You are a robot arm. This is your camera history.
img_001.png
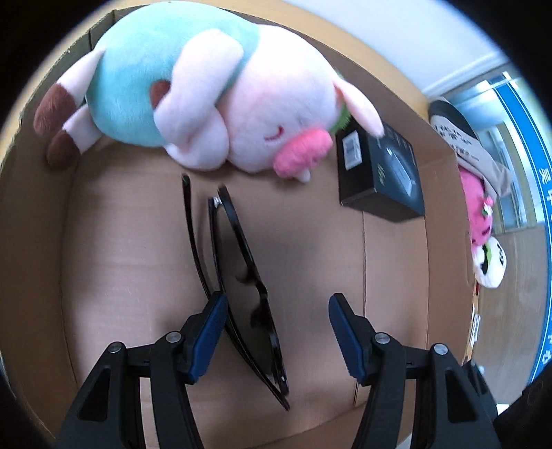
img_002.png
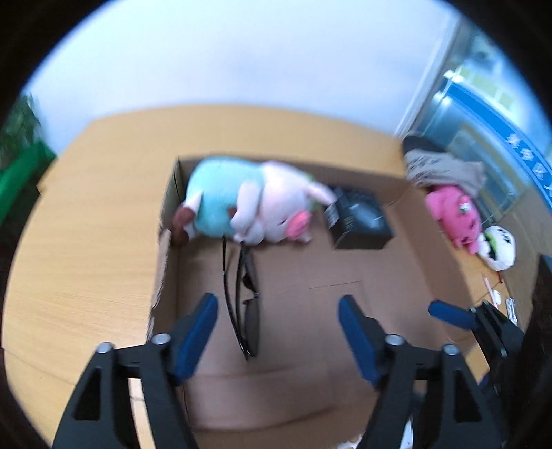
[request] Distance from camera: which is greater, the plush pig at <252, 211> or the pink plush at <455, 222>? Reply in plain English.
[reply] For the plush pig at <252, 211> versus the pink plush at <455, 222>, the deeper object is the pink plush.
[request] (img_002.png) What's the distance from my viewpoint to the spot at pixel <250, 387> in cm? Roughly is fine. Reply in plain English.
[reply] Along the camera's viewing axis, the spot at pixel <250, 387> is 19 cm out.
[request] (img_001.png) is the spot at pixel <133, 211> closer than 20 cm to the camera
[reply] Yes
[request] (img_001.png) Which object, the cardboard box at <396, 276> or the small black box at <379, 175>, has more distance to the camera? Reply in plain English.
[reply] Between the cardboard box at <396, 276> and the small black box at <379, 175>, the more distant from the lens is the cardboard box.
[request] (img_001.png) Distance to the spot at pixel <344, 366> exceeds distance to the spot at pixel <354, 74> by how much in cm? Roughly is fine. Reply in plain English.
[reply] The front-to-back separation from the spot at pixel <354, 74> back to the spot at pixel <344, 366> is 4 cm.
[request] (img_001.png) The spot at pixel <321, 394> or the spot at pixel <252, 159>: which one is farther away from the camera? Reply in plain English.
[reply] Ranking the spot at pixel <321, 394> and the spot at pixel <252, 159> by depth, the farther comes out as the spot at pixel <321, 394>.
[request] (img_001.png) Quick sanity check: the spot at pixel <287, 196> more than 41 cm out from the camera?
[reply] No
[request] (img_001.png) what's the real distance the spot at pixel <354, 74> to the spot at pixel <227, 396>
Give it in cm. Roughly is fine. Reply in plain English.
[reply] The distance of the spot at pixel <354, 74> from the spot at pixel <227, 396> is about 28 cm.
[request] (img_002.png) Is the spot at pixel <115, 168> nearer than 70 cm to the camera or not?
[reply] Yes
